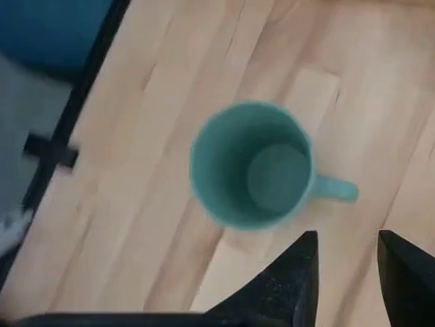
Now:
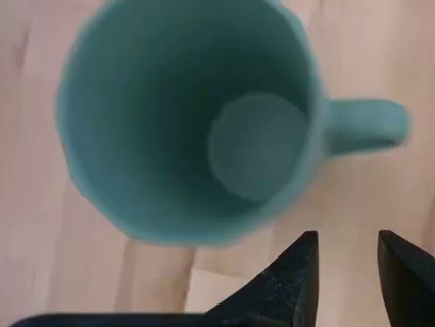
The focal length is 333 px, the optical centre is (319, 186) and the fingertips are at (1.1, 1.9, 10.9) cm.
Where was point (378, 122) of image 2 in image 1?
[339, 191]
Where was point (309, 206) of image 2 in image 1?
[300, 221]
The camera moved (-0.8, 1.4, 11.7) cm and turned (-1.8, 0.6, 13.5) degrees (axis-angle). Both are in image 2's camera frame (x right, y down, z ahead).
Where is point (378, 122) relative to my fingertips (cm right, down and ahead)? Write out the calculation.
In image 1: (339, 191)
Lens distortion: small
Corrected for the turn = (339, 191) rotated by (1.8, -0.6, -13.5) degrees = (335, 176)
Parallax in y = 176 - 122 = 54 px
Pixels from centre = 176 - 186 = -10 px
Depth = (focal length · move down - pixels from centre · move ahead) / parallax = (333 · 1.4 - (-10) · 11.7) / 54 = (466.2 - (-117)) / 54 = 583.2 / 54 = 10.8 cm
Right of the camera = (x - centre x) · depth / focal length = (378 - 319) · 10.8 / 333 = 1.9 cm
Down from the camera = (y - centre y) · depth / focal length = (122 - 186) · 10.8 / 333 = -2.1 cm
Offset = (right, down, depth) - fingertips = (1.9, -2.1, 10.8) - (1.1, 1.9, 10.9) = (0.8, -4.0, -0.1) cm
Is that point where the fingertips would close? no
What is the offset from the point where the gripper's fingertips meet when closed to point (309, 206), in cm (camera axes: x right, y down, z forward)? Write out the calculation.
In image 1: (300, 221)
Lens distortion: small
Corrected for the turn = (300, 221) rotated by (1.8, -0.6, -13.5) degrees = (304, 214)
Parallax in y = 214 - 206 = 8 px, too small to triangulate
Depth ≈ 19.1 cm
Right of the camera = (x - centre x) · depth / focal length = (309 - 319) · 19.1 / 333 = -0.6 cm
Down from the camera = (y - centre y) · depth / focal length = (206 - 186) · 19.1 / 333 = 1.1 cm
Offset = (right, down, depth) - fingertips = (-0.6, 1.1, 19.1) - (1.1, 1.9, 10.9) = (-1.7, -0.8, 8.2) cm
Is that point where the fingertips would close? no
